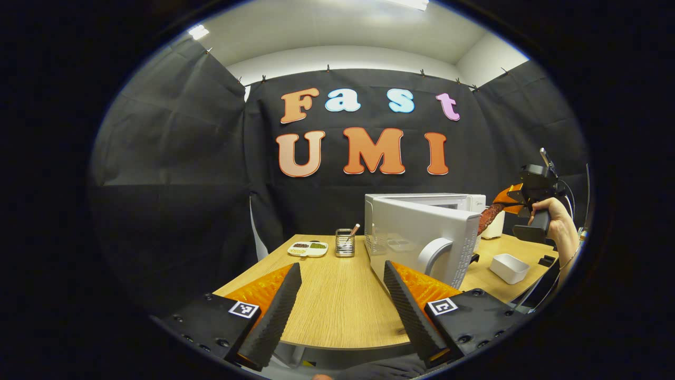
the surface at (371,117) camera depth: 95 cm
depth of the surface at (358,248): 70 cm
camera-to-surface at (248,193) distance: 100 cm
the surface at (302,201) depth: 100 cm
